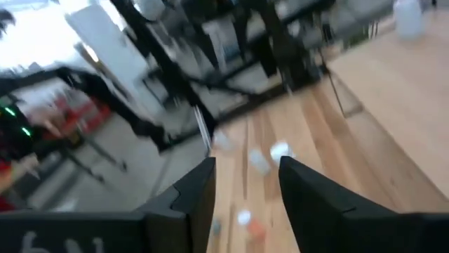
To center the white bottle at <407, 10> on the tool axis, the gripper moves 29.0 cm to the right and 10.7 cm up.
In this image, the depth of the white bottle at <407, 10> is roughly 37.3 cm.
